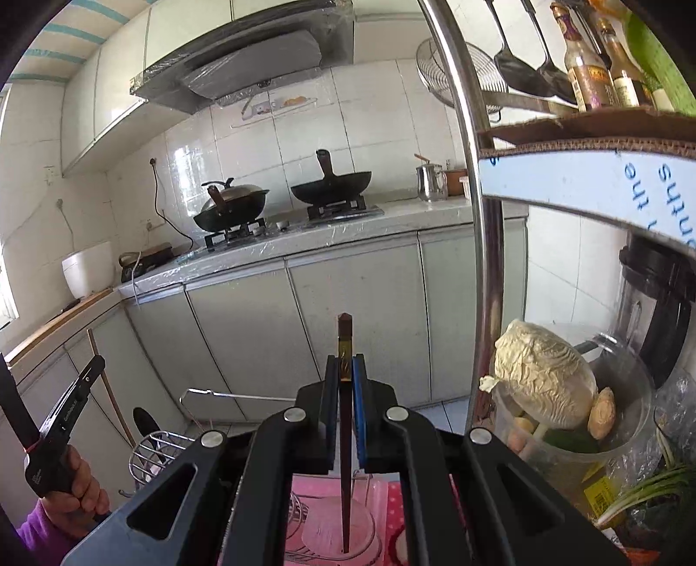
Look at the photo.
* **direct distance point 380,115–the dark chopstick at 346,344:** 1.30 m
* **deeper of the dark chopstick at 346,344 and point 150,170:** Point 150,170
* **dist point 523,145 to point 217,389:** 1.18 m
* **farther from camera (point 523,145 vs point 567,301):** Point 567,301
